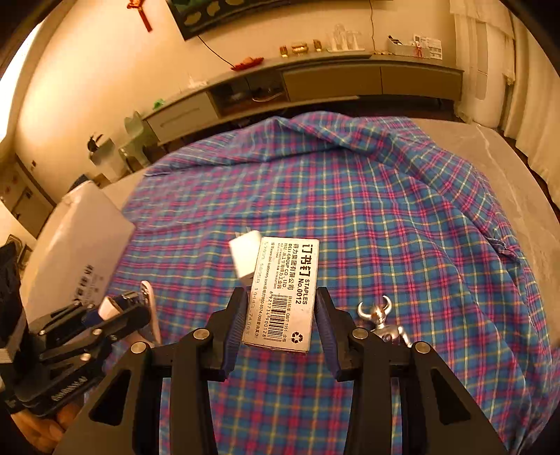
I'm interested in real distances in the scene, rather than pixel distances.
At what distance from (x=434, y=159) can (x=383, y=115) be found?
1.239 meters

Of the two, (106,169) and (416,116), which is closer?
(416,116)

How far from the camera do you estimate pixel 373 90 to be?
0.958 metres

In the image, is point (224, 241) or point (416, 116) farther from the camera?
point (416, 116)

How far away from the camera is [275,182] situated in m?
0.263

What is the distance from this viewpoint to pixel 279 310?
0.371ft

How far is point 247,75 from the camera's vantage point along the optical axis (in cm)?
101.8

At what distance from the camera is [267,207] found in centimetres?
24.3

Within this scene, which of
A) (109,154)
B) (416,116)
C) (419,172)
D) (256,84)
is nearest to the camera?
(419,172)

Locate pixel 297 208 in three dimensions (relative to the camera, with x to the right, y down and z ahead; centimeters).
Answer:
(1.9, -3.1, 23.1)

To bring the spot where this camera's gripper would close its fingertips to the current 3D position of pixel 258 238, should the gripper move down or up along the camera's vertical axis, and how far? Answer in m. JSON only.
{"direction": "up", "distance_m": 0.036}

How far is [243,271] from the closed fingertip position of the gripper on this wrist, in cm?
6.2

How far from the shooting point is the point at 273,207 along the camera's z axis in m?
0.240

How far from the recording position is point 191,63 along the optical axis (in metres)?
1.157

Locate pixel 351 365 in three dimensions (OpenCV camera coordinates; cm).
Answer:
(2.6, 4.6, 6.5)

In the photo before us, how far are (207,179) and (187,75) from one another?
1.643m

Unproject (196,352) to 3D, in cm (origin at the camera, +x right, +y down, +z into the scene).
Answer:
(-3.0, 4.2, 6.6)

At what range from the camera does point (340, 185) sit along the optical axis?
0.235m

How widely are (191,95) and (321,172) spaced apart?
1.389 metres

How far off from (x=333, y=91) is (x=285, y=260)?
128.2 cm

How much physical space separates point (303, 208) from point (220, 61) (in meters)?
1.655

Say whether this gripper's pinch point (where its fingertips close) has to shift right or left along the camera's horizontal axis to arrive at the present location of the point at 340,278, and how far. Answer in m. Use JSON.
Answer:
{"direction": "right", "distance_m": 0.050}

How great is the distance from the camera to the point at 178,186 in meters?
0.337

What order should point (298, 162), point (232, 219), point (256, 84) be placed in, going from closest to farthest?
1. point (232, 219)
2. point (298, 162)
3. point (256, 84)

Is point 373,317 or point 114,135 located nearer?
point 373,317

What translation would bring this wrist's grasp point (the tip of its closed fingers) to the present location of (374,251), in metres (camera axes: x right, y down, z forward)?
(0.083, -0.024, 0.049)

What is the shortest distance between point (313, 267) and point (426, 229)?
0.134 meters
